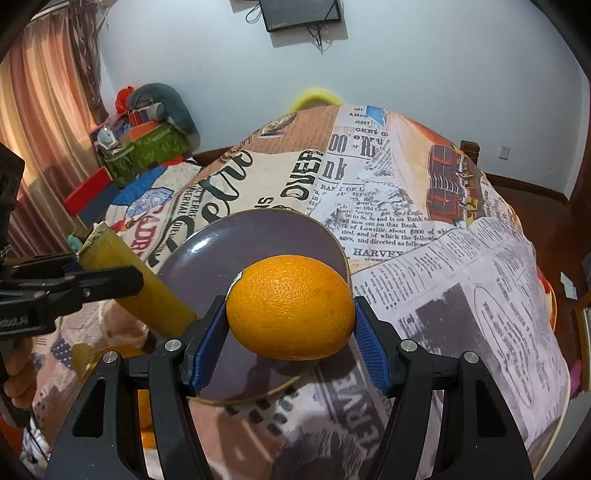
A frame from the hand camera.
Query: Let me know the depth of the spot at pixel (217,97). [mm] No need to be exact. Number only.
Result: 1220
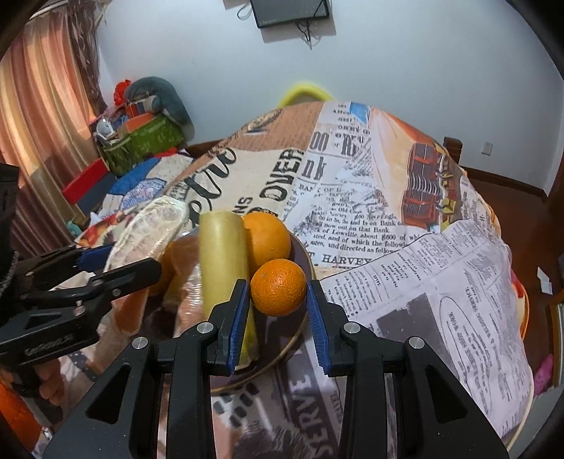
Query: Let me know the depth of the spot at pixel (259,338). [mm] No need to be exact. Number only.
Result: 149
